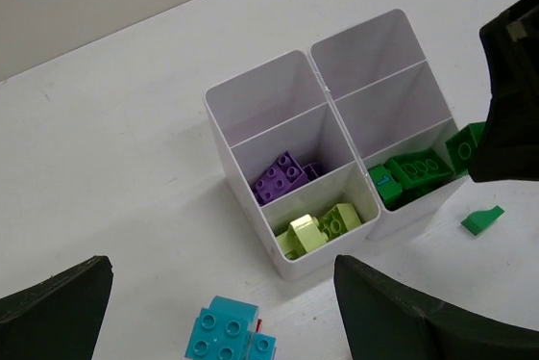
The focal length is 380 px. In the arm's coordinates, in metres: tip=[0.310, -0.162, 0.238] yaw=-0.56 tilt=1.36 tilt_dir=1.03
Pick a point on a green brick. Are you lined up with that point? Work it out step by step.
Green brick: at (422, 168)
Going straight down, the gripper lands at: (240, 316)
Gap right in the image ≈ 0.163 m
Gap up in the image ≈ 0.145 m
Image right, in the arm's axes = (cos(yaw), sin(yaw)) = (cos(-0.56), sin(-0.56)) = (0.847, -0.531)
Image up, in the arm's axes = (-sin(yaw), cos(yaw)) = (0.531, 0.847)
Move = gap right × image right + gap up × image up = 0.163 × (0.847, -0.531) + 0.145 × (0.531, 0.847) = (0.215, 0.036) m
New position = tip + move = (0.310, -0.162) + (0.215, 0.036) = (0.525, -0.126) m
Length of the move = √(0.215² + 0.036²) = 0.218 m
Lined up (within 0.02 m)? 0.218 ≥ 0.02, so no
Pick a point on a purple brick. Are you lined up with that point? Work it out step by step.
Purple brick: at (285, 174)
Going straight down, the gripper lands at: (240, 316)
Gap right in the image ≈ 0.038 m
Gap up in the image ≈ 0.142 m
Image right, in the arm's axes = (cos(yaw), sin(yaw)) = (cos(-0.56), sin(-0.56)) = (0.847, -0.531)
Image up, in the arm's axes = (-sin(yaw), cos(yaw)) = (0.531, 0.847)
Move = gap right × image right + gap up × image up = 0.038 × (0.847, -0.531) + 0.142 × (0.531, 0.847) = (0.108, 0.100) m
New position = tip + move = (0.310, -0.162) + (0.108, 0.100) = (0.418, -0.062) m
Length of the move = √(0.108² + 0.100²) = 0.147 m
Lined up (within 0.02 m)? 0.147 ≥ 0.02, so no
